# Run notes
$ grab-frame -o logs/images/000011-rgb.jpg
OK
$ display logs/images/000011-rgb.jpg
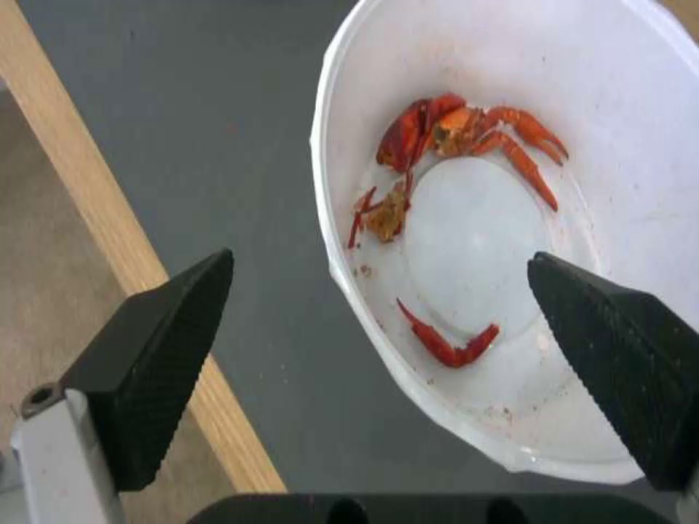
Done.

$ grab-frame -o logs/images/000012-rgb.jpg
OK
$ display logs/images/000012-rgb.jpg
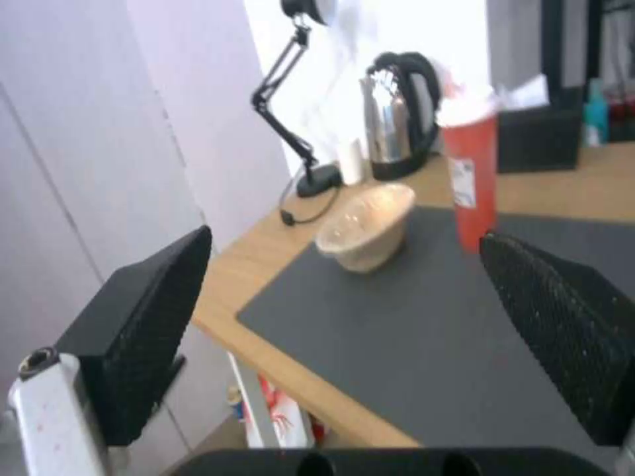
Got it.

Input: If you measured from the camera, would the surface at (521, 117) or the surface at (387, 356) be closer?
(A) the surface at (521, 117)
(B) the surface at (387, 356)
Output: B
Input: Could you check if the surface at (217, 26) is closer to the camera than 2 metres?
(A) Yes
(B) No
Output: A
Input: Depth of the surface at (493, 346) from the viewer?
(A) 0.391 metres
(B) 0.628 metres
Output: A
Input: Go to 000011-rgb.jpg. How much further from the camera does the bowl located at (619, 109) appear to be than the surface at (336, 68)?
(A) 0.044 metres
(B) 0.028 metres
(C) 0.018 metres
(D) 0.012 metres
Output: A
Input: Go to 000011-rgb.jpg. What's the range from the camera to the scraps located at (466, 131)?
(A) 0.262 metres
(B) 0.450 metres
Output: A
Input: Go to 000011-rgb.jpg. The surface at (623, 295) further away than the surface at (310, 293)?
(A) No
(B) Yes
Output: A
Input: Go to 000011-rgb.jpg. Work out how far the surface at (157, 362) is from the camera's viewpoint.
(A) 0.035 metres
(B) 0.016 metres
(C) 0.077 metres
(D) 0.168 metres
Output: C
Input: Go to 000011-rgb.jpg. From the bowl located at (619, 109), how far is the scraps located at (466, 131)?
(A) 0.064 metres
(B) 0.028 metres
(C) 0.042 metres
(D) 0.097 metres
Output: D
